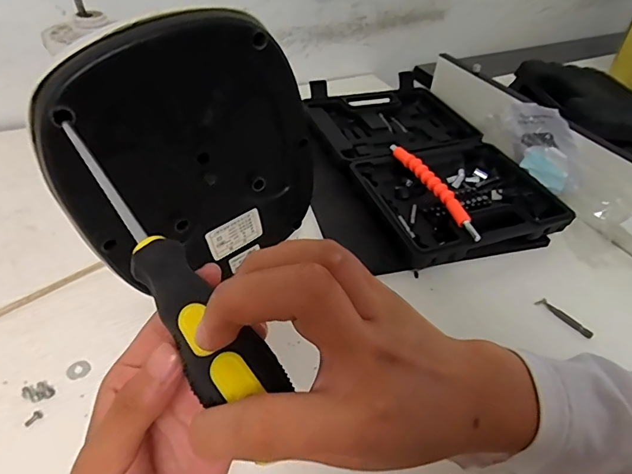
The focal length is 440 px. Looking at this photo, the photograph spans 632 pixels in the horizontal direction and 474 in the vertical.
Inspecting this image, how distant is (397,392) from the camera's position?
6.45 inches

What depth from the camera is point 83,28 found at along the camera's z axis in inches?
19.88

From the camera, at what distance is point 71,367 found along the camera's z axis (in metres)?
0.355

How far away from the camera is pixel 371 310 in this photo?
0.543ft

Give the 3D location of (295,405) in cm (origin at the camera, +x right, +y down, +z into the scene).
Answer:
(-0.6, 5.3, 13.9)

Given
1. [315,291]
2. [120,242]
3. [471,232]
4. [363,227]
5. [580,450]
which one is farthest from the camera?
[363,227]

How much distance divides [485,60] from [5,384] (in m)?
0.988

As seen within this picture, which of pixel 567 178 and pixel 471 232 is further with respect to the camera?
pixel 567 178

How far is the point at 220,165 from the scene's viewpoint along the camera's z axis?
1.122 ft

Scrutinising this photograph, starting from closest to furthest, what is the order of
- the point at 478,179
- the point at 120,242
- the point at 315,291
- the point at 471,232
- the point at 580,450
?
the point at 315,291 → the point at 580,450 → the point at 120,242 → the point at 471,232 → the point at 478,179

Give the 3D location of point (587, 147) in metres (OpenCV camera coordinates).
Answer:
(0.311, -0.102, 0.485)

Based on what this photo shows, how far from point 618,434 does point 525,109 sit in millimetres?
415

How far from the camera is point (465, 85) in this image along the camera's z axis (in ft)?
2.041

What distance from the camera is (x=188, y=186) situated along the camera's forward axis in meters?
0.339

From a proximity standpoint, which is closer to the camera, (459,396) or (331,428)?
(331,428)

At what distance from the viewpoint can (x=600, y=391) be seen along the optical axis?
8.99 inches

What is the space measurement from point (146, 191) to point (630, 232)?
47.7 cm

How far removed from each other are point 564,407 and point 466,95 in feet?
1.675

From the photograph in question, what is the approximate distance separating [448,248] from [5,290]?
0.404 m

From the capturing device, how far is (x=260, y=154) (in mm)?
360

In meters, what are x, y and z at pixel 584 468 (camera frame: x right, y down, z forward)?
(0.146, 0.126, 0.230)
